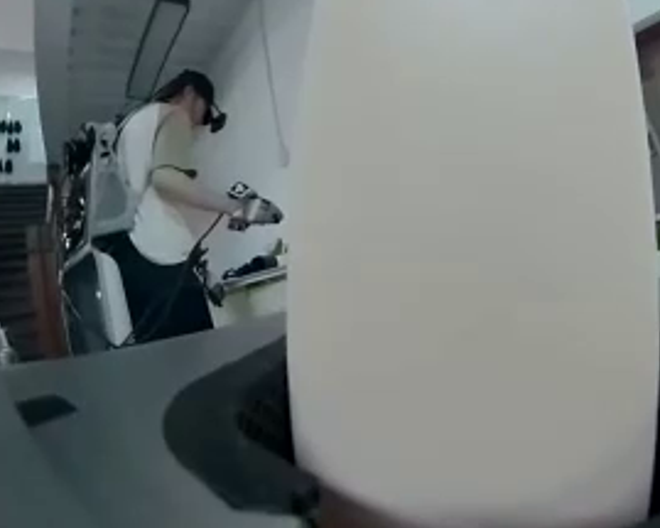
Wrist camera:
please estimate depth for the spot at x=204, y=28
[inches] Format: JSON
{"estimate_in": 97.4}
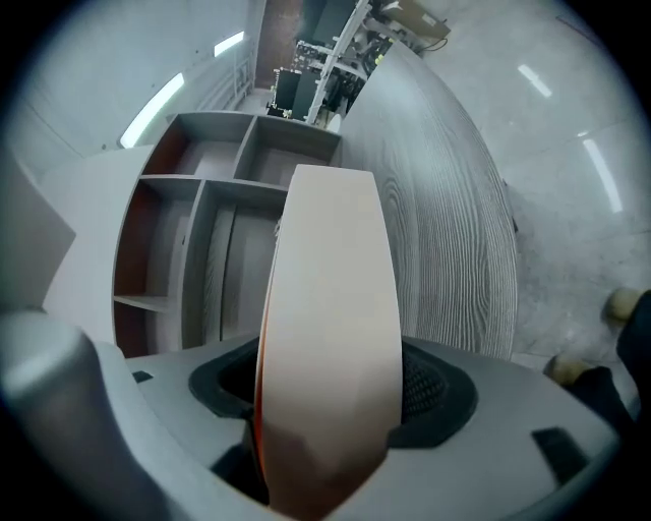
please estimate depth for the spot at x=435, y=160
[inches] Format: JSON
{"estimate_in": 5.0}
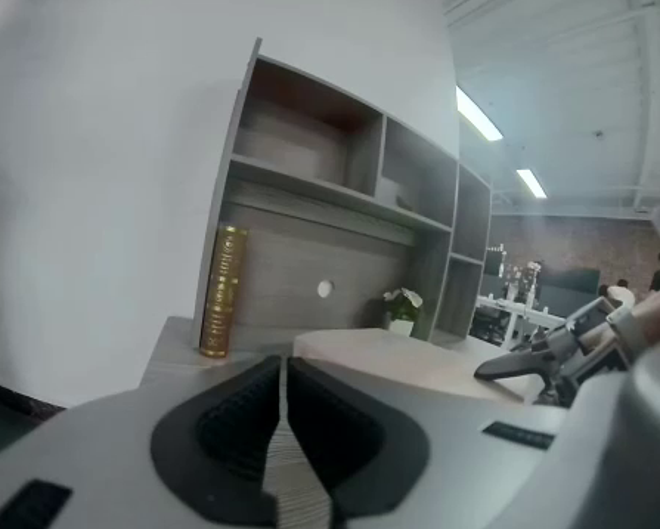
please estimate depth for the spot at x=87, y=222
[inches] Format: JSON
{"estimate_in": 11.3}
